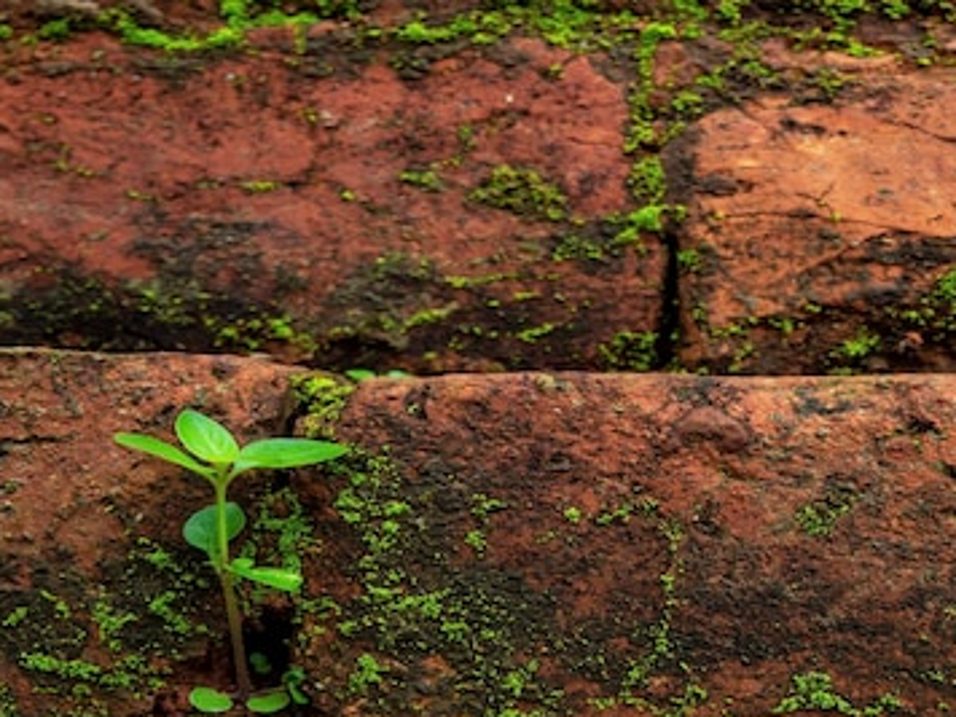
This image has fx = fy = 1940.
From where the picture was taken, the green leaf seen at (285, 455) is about 33.8 centimetres away.
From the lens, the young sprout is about 34.5 centimetres away.
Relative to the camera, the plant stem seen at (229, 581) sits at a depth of 34.2 centimetres.
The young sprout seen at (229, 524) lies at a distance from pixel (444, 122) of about 9.2 centimetres.
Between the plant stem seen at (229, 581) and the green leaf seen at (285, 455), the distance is 2.5 centimetres.
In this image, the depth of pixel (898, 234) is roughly 37.7 centimetres.
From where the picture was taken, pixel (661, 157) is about 38.0 centimetres away.
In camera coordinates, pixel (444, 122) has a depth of 38.1 centimetres.
